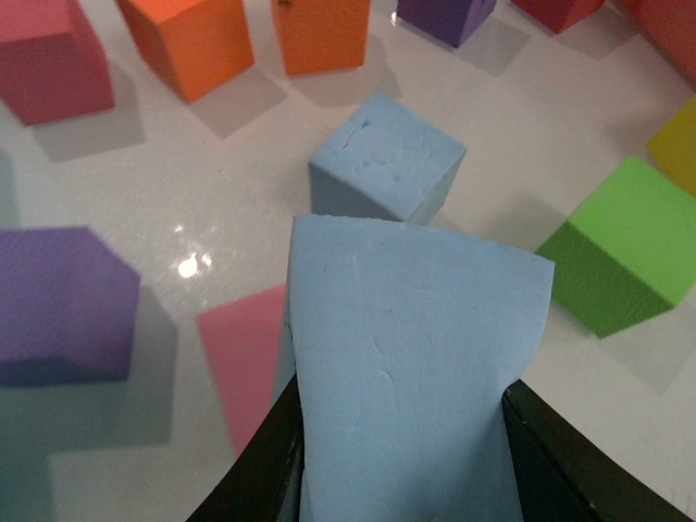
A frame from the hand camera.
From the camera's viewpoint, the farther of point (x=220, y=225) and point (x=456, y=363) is point (x=220, y=225).
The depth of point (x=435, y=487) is 7.7 centimeters.
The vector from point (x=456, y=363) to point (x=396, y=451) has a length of 2.0 centimeters.
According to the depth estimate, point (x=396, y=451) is 7.7 centimeters from the camera.
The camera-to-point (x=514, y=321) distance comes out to 8.7 centimeters.
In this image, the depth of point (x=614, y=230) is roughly 20.3 centimeters.
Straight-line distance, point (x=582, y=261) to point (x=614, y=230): 2.1 centimeters.
